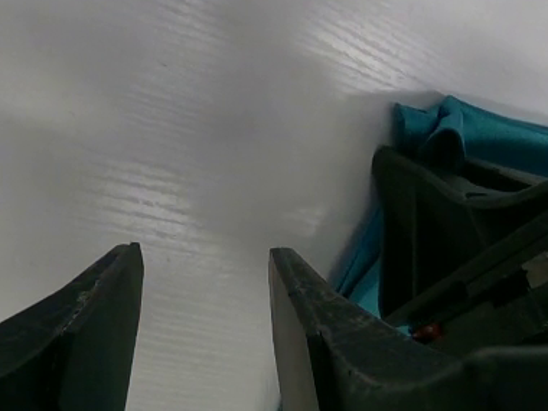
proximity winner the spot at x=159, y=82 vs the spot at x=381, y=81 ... the spot at x=159, y=82
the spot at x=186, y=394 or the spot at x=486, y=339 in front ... the spot at x=486, y=339
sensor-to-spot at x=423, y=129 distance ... 26 centimeters
